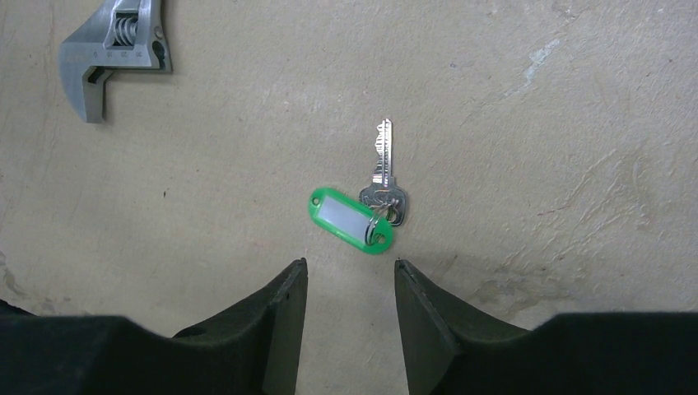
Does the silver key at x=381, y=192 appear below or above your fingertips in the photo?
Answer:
Above
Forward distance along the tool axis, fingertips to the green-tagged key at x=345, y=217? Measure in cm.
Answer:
3.8 cm
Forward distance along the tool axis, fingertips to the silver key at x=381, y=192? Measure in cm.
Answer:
4.4 cm
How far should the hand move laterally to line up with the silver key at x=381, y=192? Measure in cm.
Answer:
Right 1.5 cm
